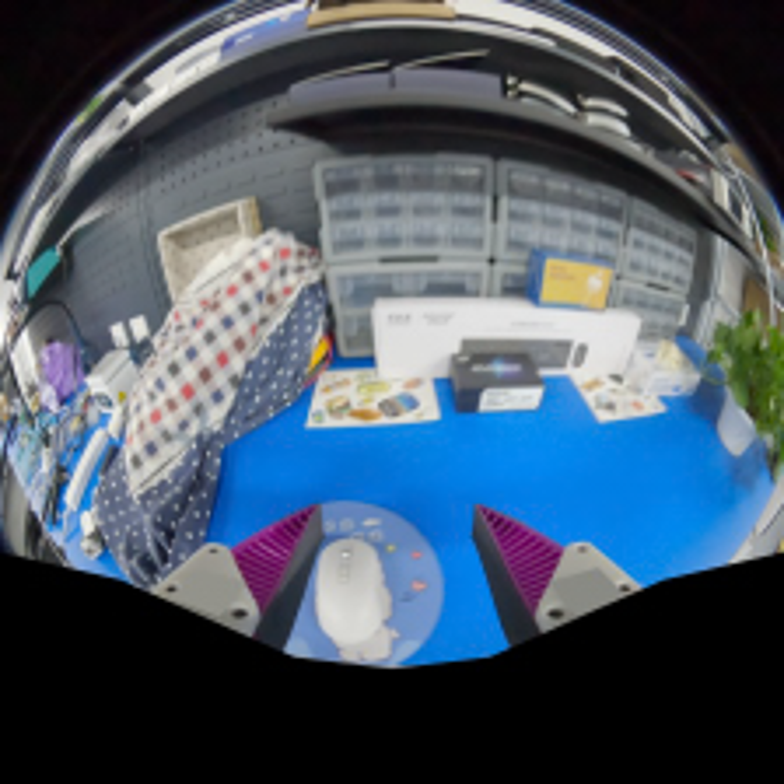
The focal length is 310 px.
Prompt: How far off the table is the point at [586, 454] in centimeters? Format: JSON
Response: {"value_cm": 0.0}

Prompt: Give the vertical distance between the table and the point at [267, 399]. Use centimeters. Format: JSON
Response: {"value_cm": 4.2}

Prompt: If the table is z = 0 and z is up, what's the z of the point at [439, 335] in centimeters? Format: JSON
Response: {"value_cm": 8.8}

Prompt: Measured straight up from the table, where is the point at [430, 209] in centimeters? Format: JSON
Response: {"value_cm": 28.5}

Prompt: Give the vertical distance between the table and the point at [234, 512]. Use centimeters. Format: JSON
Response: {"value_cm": 0.0}

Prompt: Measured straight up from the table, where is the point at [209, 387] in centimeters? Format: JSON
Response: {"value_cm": 10.5}

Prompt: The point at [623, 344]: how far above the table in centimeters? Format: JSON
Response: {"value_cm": 7.7}

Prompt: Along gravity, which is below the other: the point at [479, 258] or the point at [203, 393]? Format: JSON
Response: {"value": "point at [203, 393]"}

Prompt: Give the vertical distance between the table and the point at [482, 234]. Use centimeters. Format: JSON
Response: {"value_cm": 24.6}

